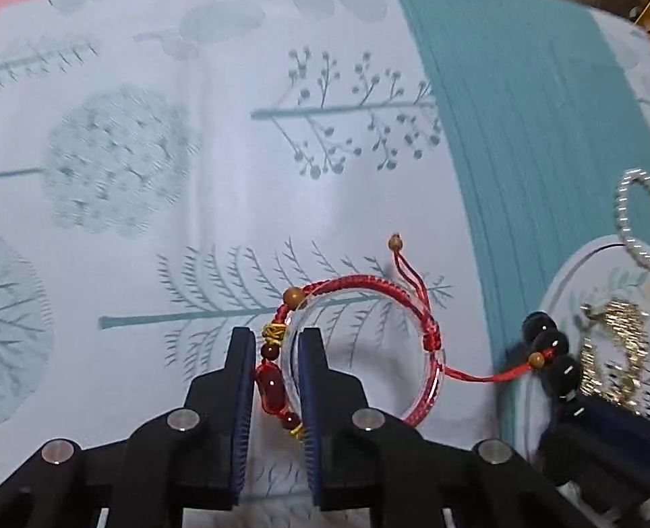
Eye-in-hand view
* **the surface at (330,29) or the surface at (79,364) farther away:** the surface at (330,29)
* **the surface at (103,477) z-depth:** 61 mm
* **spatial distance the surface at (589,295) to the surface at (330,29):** 210 mm
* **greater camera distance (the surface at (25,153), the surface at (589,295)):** the surface at (589,295)
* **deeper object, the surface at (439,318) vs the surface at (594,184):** the surface at (594,184)
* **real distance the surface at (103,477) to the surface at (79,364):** 101 mm
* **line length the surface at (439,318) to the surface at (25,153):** 213 mm
